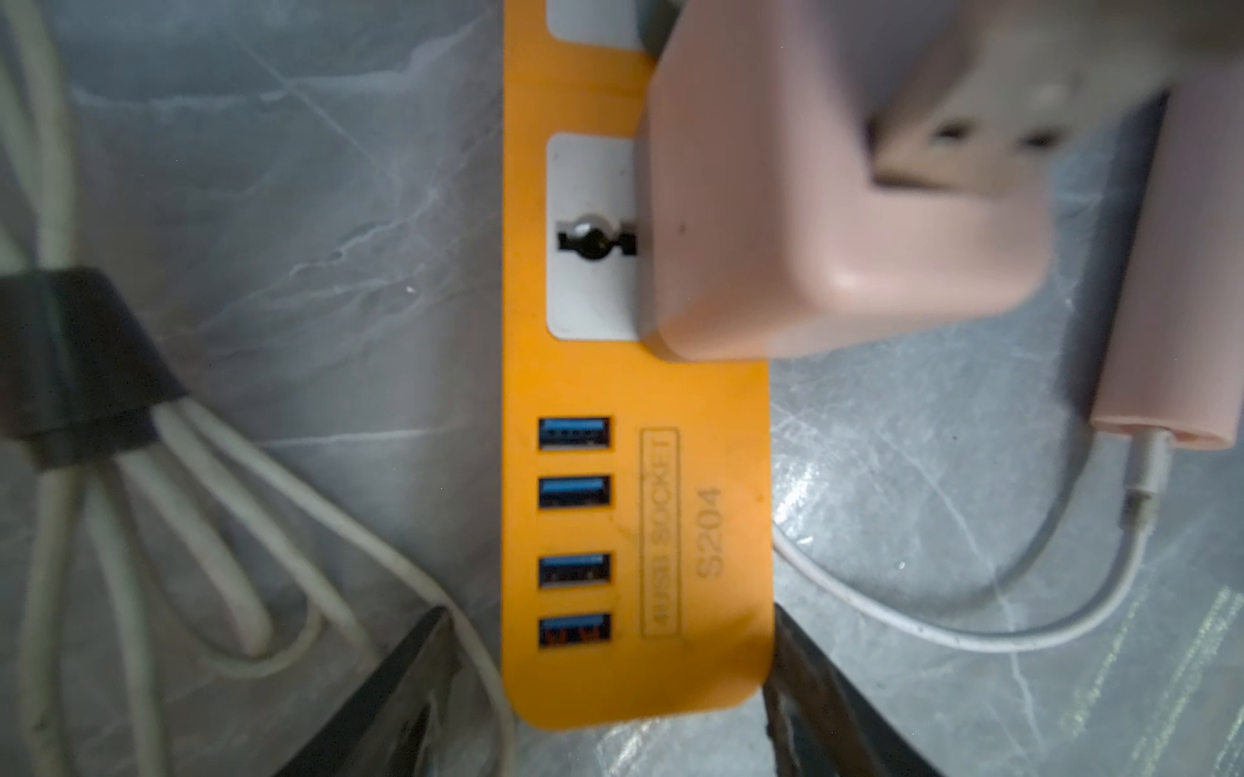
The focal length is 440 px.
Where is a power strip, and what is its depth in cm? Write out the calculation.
Location: (637, 546)
Edges: (504, 364), (765, 364)
Span in pixels = 765 - 504 = 261 px
True span: about 4.9 cm
Distance from the camera = focal length * true span / span in pixels = 440 * 4.9 / 261 = 8.3 cm
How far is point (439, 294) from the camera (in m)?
0.102
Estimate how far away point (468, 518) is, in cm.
10.1
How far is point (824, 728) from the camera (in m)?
0.067
